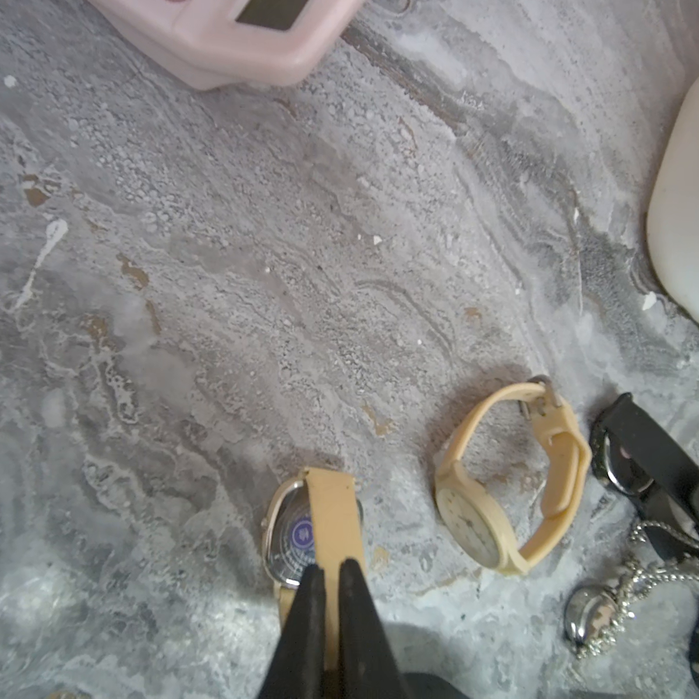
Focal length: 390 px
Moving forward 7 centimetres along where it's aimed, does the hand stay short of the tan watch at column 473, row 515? No
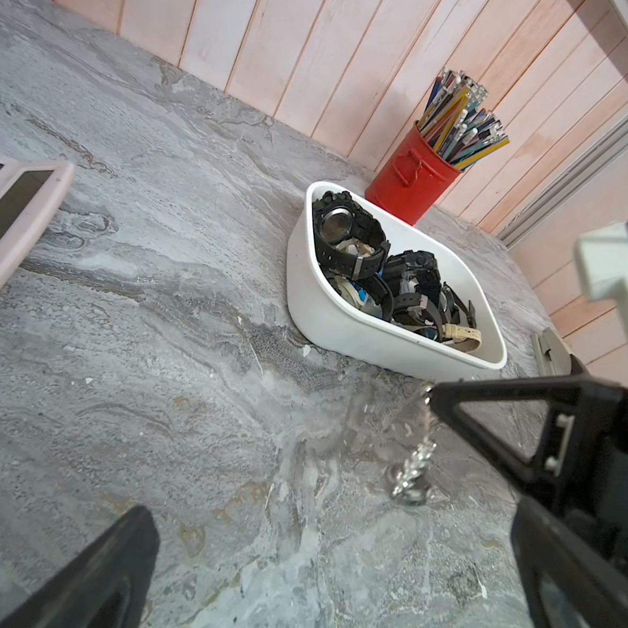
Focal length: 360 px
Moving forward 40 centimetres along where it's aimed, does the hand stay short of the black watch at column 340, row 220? No
